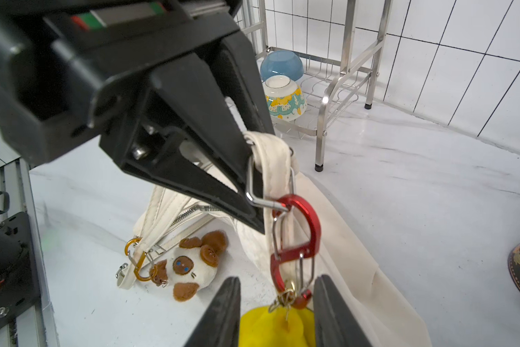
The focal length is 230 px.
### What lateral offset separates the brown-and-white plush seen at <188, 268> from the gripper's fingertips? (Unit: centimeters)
About 11.2 cm left, I think.

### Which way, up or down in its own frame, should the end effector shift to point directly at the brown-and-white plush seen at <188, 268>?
It's down.

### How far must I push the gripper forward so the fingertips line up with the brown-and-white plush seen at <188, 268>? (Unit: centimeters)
Close to 13.6 cm.

